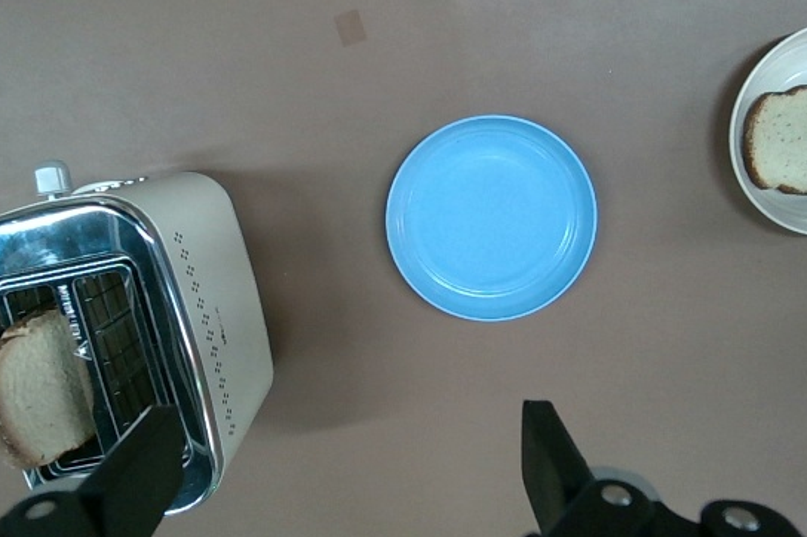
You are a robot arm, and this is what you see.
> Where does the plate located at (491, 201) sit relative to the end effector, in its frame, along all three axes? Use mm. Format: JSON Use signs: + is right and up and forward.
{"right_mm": 105, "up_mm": 23, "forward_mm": 393}
